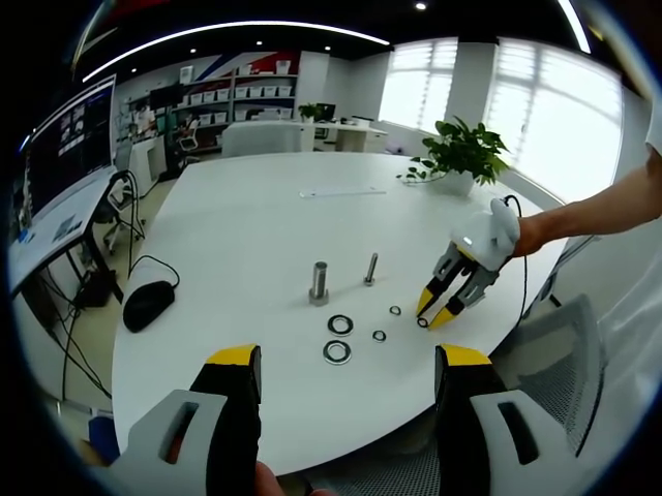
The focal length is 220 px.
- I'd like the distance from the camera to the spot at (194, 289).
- 30.4 centimetres
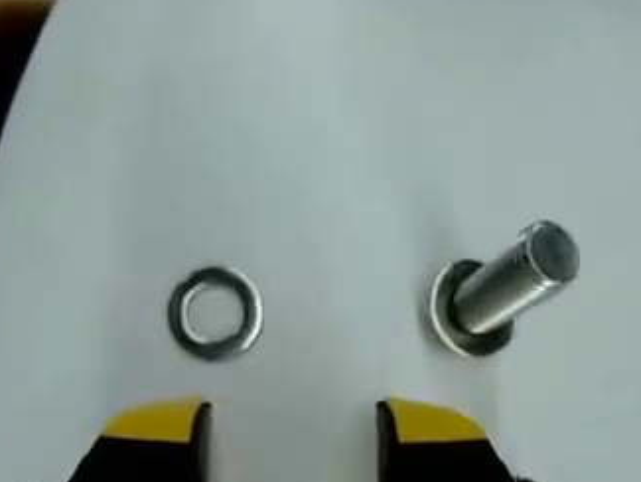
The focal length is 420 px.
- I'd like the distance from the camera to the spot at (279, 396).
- 14.3 centimetres
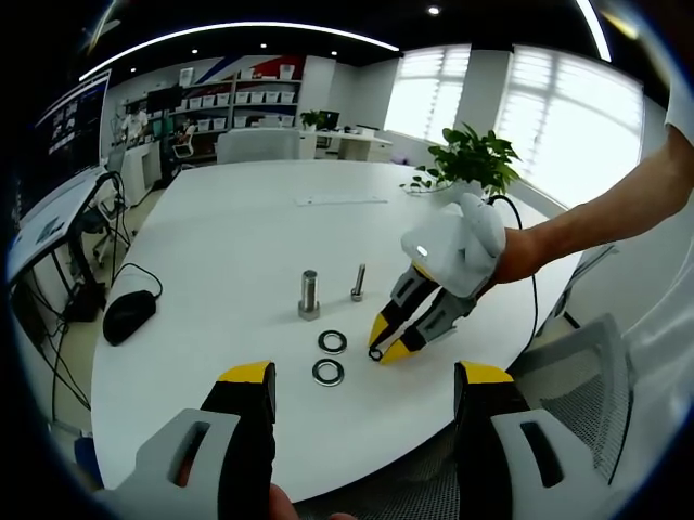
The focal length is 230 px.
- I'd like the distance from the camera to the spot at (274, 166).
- 92.6 centimetres
